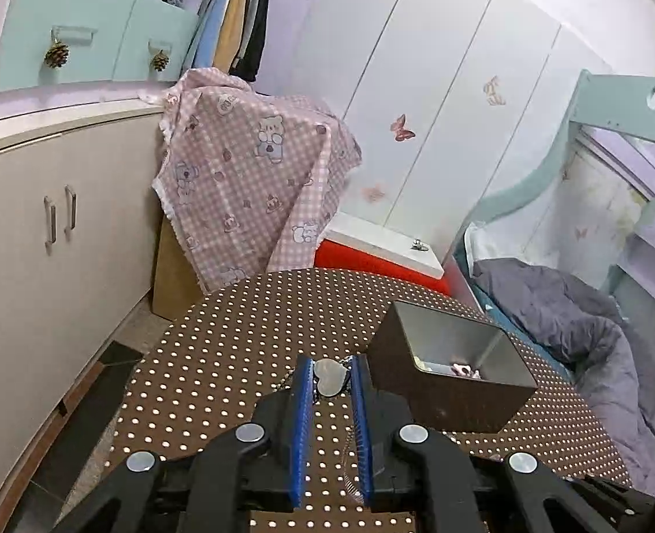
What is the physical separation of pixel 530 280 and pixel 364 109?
3.532ft

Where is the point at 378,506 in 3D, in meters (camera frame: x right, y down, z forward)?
(0.011, 0.052, 0.065)

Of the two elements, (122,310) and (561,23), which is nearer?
(122,310)

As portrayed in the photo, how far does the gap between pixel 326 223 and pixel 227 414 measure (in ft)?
4.173

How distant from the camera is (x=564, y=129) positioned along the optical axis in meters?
1.438

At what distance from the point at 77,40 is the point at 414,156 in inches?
57.44

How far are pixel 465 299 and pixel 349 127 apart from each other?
3.047 feet

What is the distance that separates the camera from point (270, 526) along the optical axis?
16.5 centimetres

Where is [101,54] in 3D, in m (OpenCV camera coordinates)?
(-0.505, -0.477, 0.578)

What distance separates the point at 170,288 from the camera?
117.7 cm

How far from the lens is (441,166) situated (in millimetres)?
1624

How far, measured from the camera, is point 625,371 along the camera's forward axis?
0.756m

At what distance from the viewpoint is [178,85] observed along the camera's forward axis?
0.837 meters

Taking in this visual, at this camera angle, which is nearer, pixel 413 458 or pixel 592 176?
pixel 413 458

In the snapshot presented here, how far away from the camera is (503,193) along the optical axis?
64.54 inches

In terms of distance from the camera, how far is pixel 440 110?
1504 mm

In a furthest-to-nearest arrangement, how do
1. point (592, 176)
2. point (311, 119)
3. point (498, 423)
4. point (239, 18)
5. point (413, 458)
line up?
point (592, 176) → point (239, 18) → point (311, 119) → point (498, 423) → point (413, 458)

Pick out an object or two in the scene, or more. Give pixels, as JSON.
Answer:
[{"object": "pale heart-shaped pendant", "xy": [331, 377]}]
